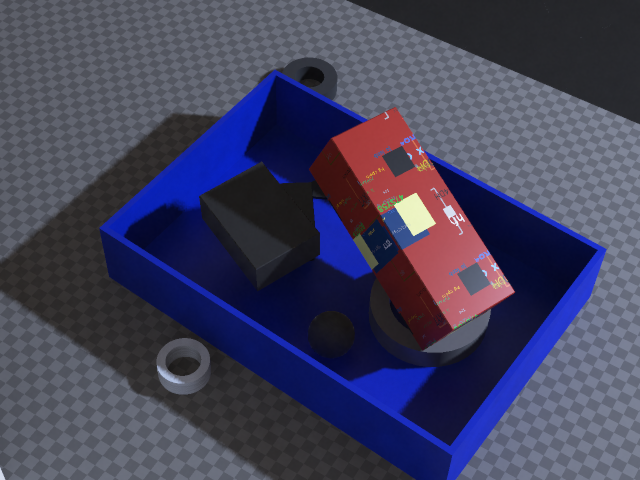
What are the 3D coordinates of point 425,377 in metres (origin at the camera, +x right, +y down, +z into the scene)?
(0.095, 0.124, 1.065)

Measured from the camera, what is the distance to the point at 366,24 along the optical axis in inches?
53.45

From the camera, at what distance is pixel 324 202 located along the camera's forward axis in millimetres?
1189

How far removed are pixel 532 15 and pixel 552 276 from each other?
1.684 metres

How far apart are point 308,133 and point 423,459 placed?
1.313 ft

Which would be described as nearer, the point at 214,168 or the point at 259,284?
the point at 259,284

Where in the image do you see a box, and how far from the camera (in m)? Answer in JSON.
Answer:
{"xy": [409, 227], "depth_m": 1.008}

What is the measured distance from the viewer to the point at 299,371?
100.8 centimetres

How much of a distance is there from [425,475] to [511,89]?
19.35 inches

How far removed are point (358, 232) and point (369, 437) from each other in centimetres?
18.1

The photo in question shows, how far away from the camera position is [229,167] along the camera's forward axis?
1.213 meters

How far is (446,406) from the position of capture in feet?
3.434

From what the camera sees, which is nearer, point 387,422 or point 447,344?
point 387,422

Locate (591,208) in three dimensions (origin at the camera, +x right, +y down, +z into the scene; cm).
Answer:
(27.5, -3.2, 119.5)

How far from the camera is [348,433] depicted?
1028 millimetres

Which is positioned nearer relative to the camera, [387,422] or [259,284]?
[387,422]

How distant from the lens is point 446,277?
1002mm

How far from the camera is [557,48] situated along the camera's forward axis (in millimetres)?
2637
